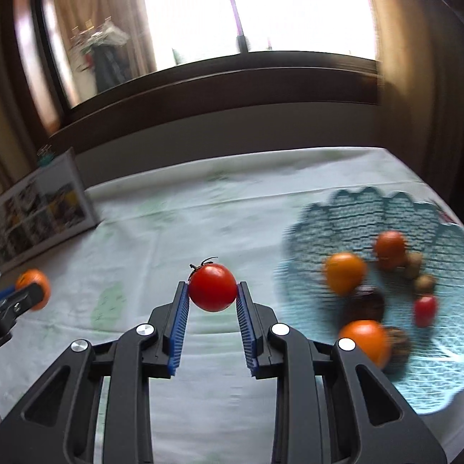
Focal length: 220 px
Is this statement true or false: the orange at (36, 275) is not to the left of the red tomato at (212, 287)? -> false
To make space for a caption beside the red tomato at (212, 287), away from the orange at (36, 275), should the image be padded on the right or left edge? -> right
